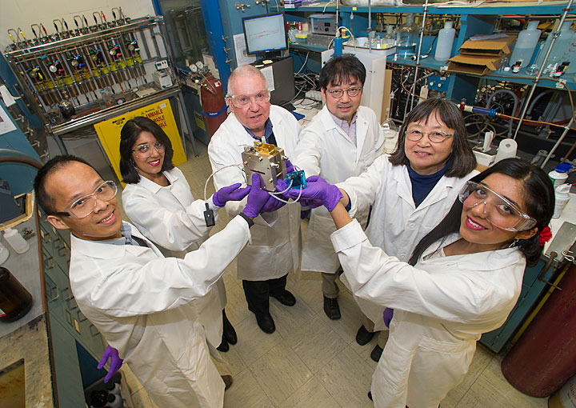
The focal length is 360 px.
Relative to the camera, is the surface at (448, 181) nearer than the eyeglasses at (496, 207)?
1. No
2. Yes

1

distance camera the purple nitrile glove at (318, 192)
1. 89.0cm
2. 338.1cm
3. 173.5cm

1

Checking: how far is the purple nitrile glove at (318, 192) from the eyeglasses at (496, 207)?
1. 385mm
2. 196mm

1

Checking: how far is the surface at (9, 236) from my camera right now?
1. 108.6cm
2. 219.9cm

1

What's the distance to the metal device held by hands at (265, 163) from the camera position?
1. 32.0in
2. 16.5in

1

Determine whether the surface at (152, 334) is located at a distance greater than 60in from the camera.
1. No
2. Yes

1

